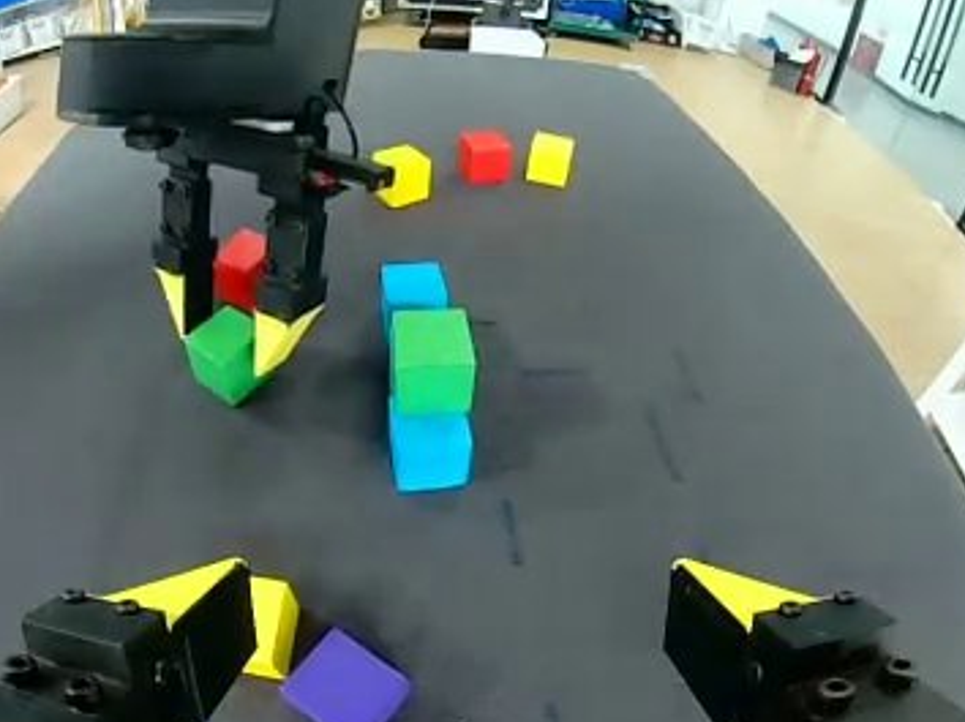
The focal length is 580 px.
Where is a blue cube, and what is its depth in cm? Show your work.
Position in the image: (434, 448)
Endpoints: (391, 446), (469, 440)
Size in the image = √((469 − 391)² + (446 − 440)²) = 78 px
Physical size ≈ 3.1 cm
Depth = focal length × physical size / size in the image = 580 × 3.1 / 78 = 23.1 cm
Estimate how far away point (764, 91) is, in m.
3.318
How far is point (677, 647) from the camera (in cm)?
9.8
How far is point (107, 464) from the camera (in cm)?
22.5
